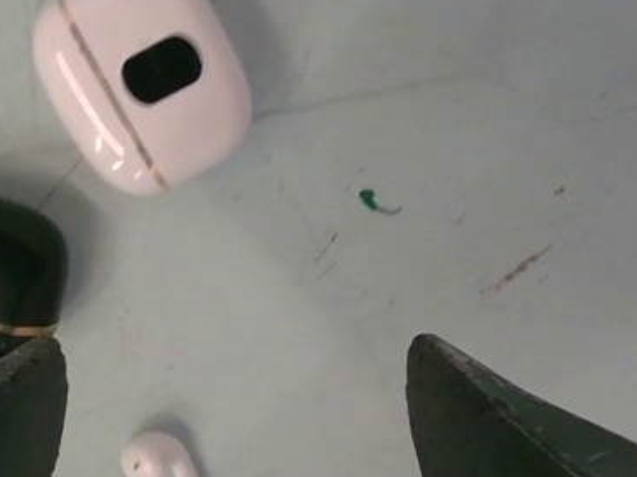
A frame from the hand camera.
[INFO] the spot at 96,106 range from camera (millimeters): 172
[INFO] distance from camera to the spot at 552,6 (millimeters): 202
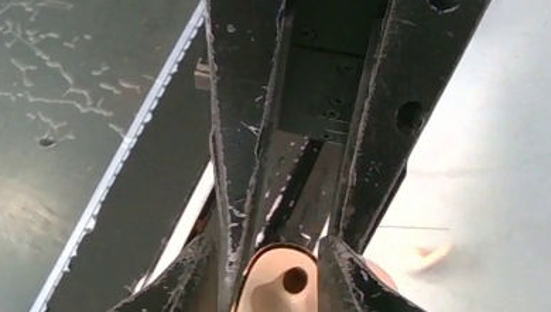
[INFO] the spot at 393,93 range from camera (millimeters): 152
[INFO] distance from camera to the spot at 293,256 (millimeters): 158
